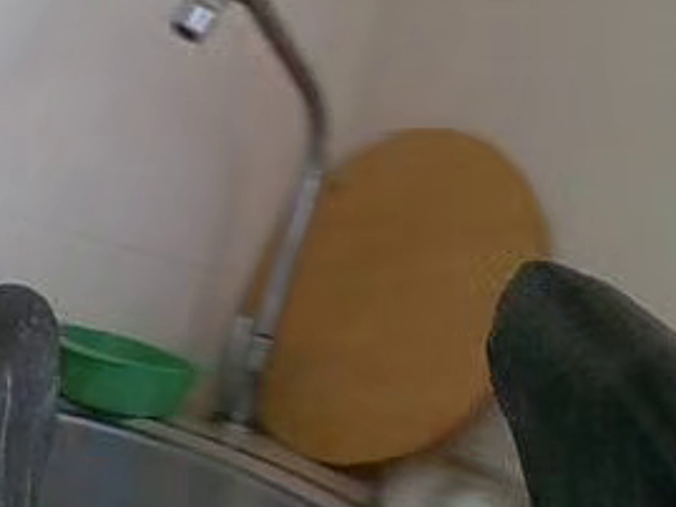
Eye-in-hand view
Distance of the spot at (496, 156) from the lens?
roughly 81.4 centimeters
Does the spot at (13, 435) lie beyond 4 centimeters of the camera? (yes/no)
yes
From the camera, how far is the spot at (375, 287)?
roughly 82.2 centimeters
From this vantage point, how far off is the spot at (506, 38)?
roughly 84.7 centimeters
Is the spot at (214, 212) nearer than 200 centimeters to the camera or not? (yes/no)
yes
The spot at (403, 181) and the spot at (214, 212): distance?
roughly 15.5 centimeters
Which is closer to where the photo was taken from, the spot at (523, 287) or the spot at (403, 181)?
the spot at (523, 287)
